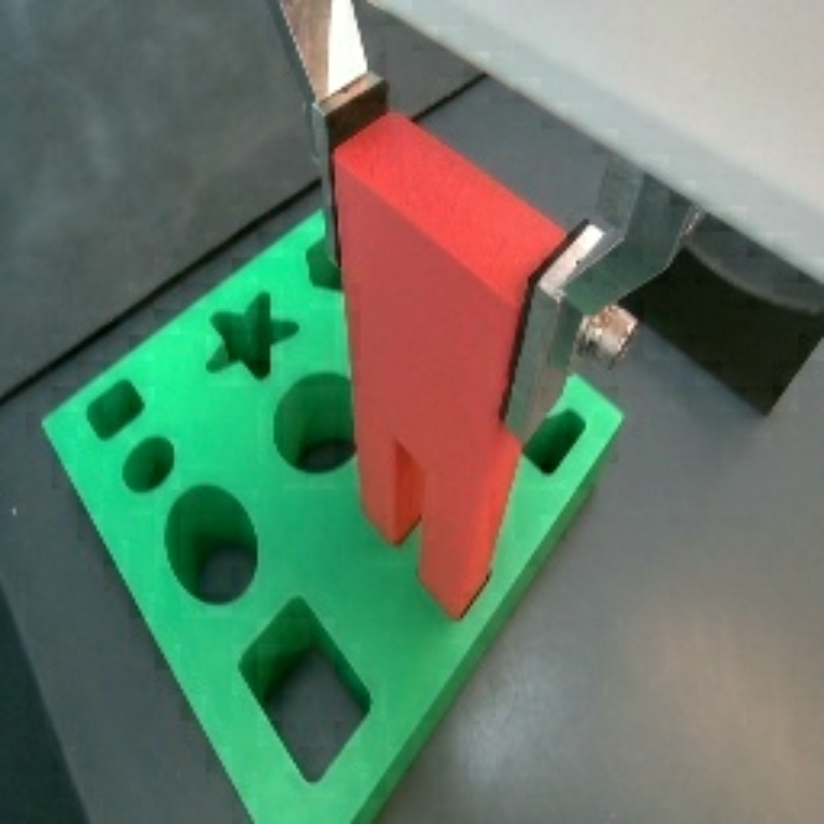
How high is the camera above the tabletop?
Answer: 10.8 inches
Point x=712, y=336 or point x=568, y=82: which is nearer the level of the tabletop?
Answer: point x=712, y=336
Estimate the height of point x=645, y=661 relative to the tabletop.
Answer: 0.0 inches
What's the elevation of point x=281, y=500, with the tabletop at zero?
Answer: 1.9 inches
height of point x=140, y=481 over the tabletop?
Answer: 1.3 inches
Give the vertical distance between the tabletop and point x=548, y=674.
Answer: 0.0 inches
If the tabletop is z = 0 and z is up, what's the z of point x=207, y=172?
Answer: 1.5 inches
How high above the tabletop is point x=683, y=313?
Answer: 0.9 inches
